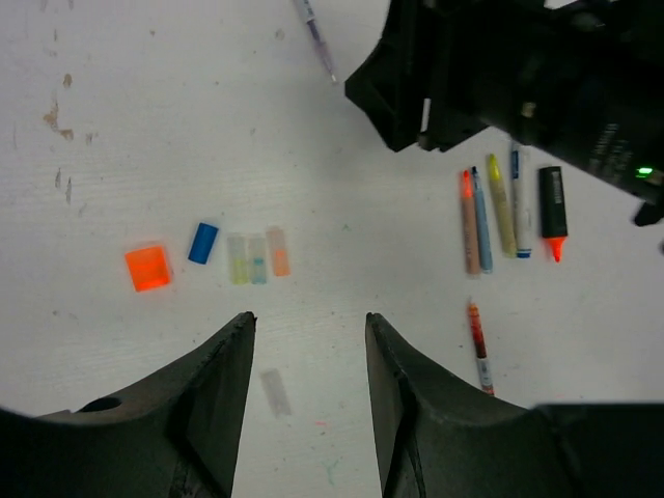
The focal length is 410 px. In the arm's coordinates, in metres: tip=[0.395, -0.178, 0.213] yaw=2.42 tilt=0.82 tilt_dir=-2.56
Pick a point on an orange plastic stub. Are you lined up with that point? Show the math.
Orange plastic stub: pixel (146, 264)
Where the gripper would land, going straight down: (260, 266)
Gap right in the picture ≈ -0.087 m
Gap up in the picture ≈ 0.005 m
Picture right, in the arm's axes = (cos(yaw), sin(yaw)) = (cos(2.42), sin(2.42)) = (-0.751, 0.661)
Picture up, in the arm's axes = (-sin(yaw), cos(yaw)) = (-0.661, -0.751)
Move = gap right × picture right + gap up × picture up = -0.087 × (-0.751, 0.661) + 0.005 × (-0.661, -0.751) = (0.062, -0.061) m
Goal = tip + move = (0.395, -0.178) + (0.062, -0.061) = (0.457, -0.239) m
Length of the move = √(0.062² + (-0.061)²) = 0.087 m
Lined up (within 0.02 m)? 0.087 ≥ 0.02, so no
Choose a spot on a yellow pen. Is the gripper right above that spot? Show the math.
Yellow pen: pixel (501, 206)
Where the gripper would land, going straight down: (260, 266)
Gap right in the picture ≈ 0.237 m
Gap up in the picture ≈ 0.056 m
Picture right, in the arm's axes = (cos(yaw), sin(yaw)) = (cos(2.42), sin(2.42)) = (-0.751, 0.661)
Picture up, in the arm's axes = (-sin(yaw), cos(yaw)) = (-0.661, -0.751)
Move = gap right × picture right + gap up × picture up = 0.237 × (-0.751, 0.661) + 0.056 × (-0.661, -0.751) = (-0.215, 0.115) m
Goal = tip + move = (0.395, -0.178) + (-0.215, 0.115) = (0.180, -0.063) m
Length of the move = √((-0.215)² + 0.115²) = 0.244 m
Lined up (within 0.02 m)? 0.244 ≥ 0.02, so no
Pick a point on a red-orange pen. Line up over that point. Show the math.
Red-orange pen: pixel (473, 313)
Where the gripper would land, going straight down: (260, 266)
Gap right in the picture ≈ 0.208 m
Gap up in the picture ≈ -0.050 m
Picture right, in the arm's axes = (cos(yaw), sin(yaw)) = (cos(2.42), sin(2.42)) = (-0.751, 0.661)
Picture up, in the arm's axes = (-sin(yaw), cos(yaw)) = (-0.661, -0.751)
Move = gap right × picture right + gap up × picture up = 0.208 × (-0.751, 0.661) + (-0.050) × (-0.661, -0.751) = (-0.123, 0.175) m
Goal = tip + move = (0.395, -0.178) + (-0.123, 0.175) = (0.272, -0.003) m
Length of the move = √((-0.123)² + 0.175²) = 0.214 m
Already lined up (within 0.02 m)? 0.214 ≥ 0.02, so no
